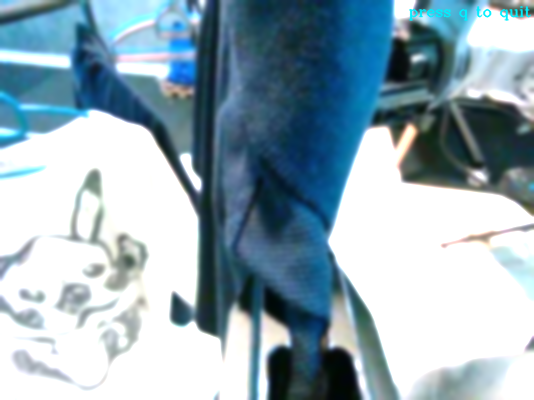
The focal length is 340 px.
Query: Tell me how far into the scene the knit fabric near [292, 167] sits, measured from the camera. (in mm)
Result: 69
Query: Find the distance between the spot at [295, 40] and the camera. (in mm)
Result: 67
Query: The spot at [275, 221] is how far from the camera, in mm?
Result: 71
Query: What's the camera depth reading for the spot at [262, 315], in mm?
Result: 70
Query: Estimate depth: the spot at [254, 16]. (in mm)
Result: 73
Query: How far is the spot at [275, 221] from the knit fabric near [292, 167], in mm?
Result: 12
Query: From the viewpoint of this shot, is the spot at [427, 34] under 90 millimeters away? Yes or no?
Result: no
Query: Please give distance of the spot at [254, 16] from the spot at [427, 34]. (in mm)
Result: 181
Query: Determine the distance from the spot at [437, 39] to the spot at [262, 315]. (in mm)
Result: 217
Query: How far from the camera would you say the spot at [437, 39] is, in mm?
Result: 211
